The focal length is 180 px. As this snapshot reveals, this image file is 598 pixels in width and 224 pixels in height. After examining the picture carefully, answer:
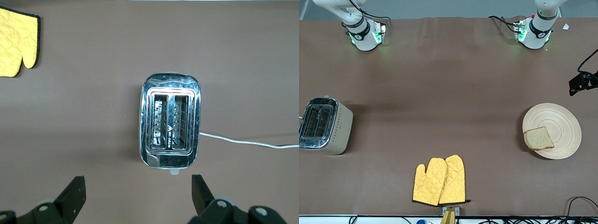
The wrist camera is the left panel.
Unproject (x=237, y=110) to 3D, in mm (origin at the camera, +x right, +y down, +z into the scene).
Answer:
(311, -8, 641)

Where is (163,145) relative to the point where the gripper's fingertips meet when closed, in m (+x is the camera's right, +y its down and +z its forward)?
(0.044, 0.028, 0.316)

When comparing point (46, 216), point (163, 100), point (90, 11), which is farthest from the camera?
point (90, 11)

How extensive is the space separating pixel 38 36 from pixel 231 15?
26.59 inches

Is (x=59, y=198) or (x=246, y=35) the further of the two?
(x=246, y=35)

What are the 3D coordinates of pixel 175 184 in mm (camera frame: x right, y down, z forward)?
(90, 262, 652)

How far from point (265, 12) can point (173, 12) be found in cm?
32.3

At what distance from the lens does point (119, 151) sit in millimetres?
647

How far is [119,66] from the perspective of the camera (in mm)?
634

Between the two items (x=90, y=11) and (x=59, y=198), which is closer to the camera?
(x=59, y=198)

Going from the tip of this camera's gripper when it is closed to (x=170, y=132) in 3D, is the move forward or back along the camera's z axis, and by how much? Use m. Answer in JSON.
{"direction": "forward", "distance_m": 0.304}

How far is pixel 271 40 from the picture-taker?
63.1 cm

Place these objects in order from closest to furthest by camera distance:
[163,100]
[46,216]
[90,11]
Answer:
1. [46,216]
2. [163,100]
3. [90,11]

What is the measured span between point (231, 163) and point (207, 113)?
20.3 centimetres

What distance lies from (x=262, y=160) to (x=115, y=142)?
537mm

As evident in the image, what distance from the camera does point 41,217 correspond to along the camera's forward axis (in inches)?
3.79

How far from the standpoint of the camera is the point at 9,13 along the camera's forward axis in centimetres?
60.2

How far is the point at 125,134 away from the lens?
2.113ft

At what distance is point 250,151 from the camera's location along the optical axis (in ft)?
2.125

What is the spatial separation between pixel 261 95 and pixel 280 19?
0.889 ft

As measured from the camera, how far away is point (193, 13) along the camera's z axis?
2.056 feet

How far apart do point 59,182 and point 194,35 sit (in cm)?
71.2

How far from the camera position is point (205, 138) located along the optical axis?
0.645 metres

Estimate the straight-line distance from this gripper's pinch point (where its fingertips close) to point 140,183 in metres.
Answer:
0.527

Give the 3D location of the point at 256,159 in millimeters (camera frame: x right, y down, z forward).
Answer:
(382, 167, 649)

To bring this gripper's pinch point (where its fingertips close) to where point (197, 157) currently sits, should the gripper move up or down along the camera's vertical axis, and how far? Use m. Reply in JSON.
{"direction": "down", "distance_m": 0.101}
